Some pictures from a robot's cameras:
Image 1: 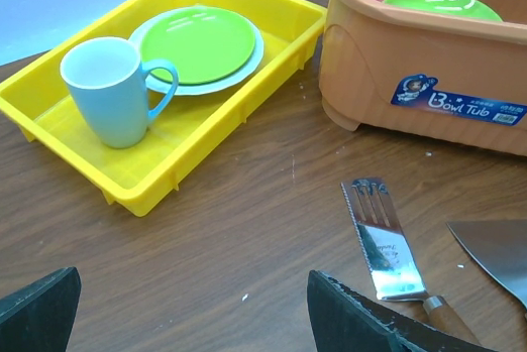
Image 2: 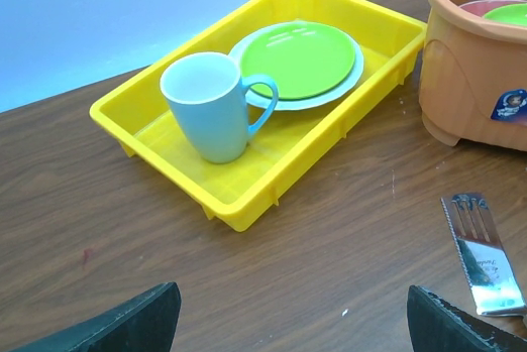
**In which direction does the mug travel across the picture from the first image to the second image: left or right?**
right

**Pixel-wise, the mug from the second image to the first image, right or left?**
left

